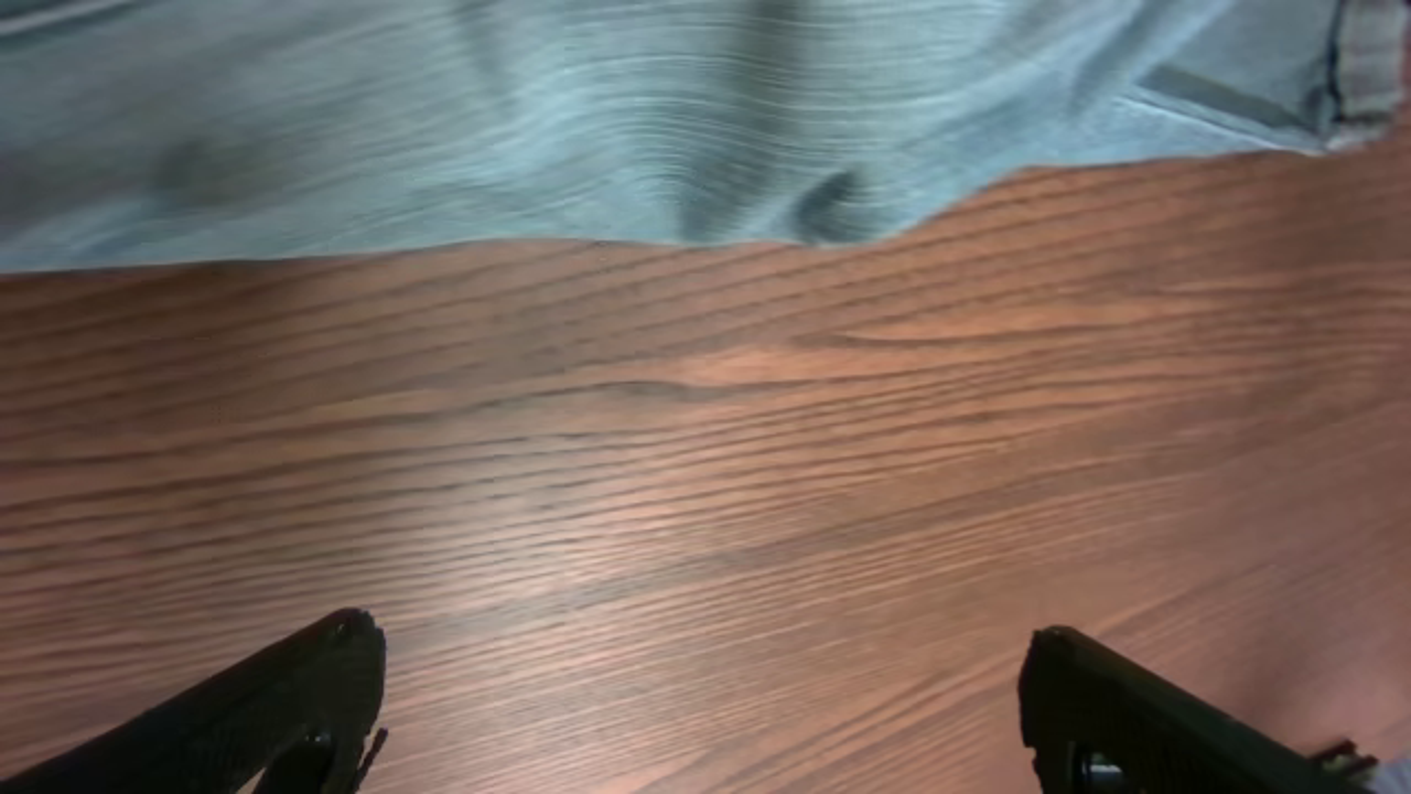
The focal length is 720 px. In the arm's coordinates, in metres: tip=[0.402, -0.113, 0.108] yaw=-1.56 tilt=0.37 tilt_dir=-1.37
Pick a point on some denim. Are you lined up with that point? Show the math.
Denim: at (232, 129)
Where the gripper would land: (552, 367)
Offset right in the image ~ -0.064 m
Offset up in the image ~ 0.063 m
Image right, in the arm's axes = (cos(yaw), sin(yaw)) = (cos(-1.56), sin(-1.56)) = (0.011, -1.000)
Image up, in the arm's axes = (-sin(yaw), cos(yaw)) = (1.000, 0.011)
Move = offset right * image right + offset up * image up = -0.064 * (0.011, -1.000) + 0.063 * (1.000, 0.011) = (0.062, 0.065) m
Goal = tip + move = (0.402, -0.113) + (0.062, 0.065) = (0.464, -0.048) m
Length of the move = sqrt(0.062**2 + 0.065**2) = 0.090 m
Lined up (within 0.02 m)? 0.090 >= 0.02, so no
